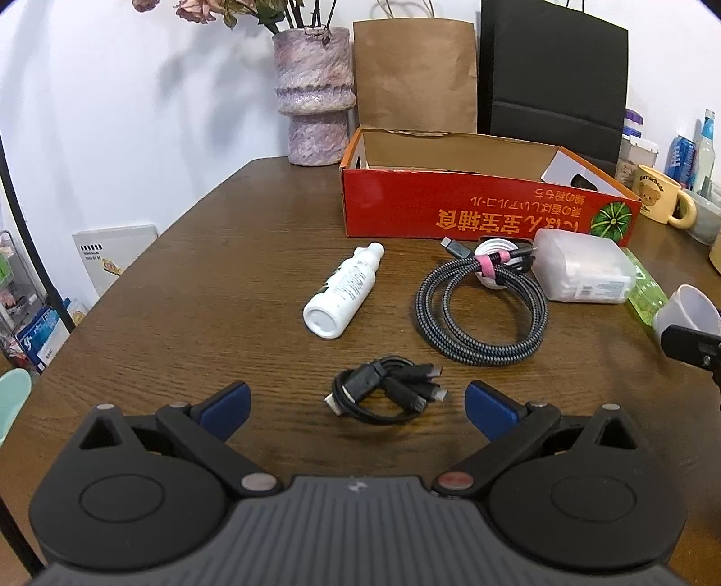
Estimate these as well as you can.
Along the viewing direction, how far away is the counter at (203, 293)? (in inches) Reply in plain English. Somewhere near 10.5 inches.
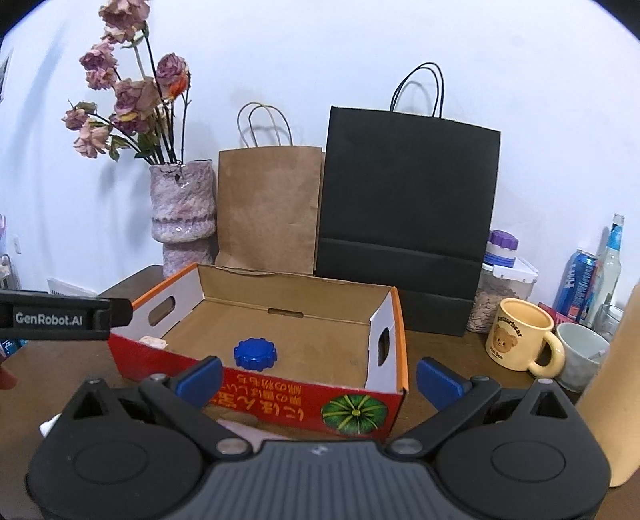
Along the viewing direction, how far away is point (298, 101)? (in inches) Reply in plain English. Somewhere near 18.4 inches.
